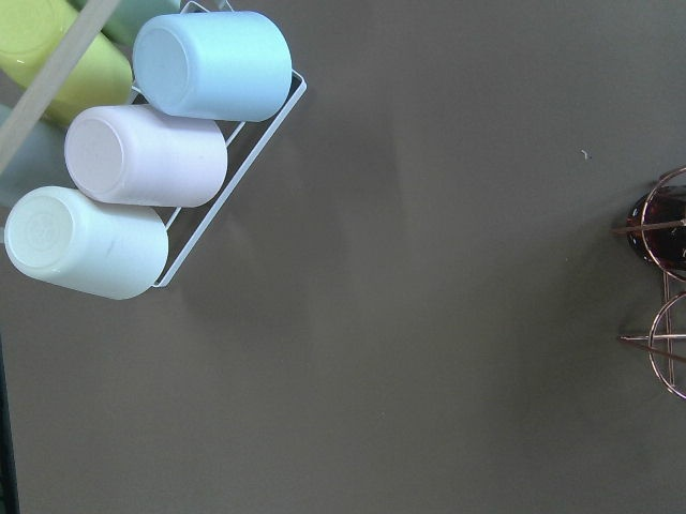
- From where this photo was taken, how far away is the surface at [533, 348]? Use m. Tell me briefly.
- Somewhere near 0.423 m.
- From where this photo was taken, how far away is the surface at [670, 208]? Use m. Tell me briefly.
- Somewhere near 0.357 m.
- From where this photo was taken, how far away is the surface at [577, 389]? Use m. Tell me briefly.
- Somewhere near 0.418 m.
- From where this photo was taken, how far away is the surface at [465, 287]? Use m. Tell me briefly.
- Somewhere near 0.430 m.
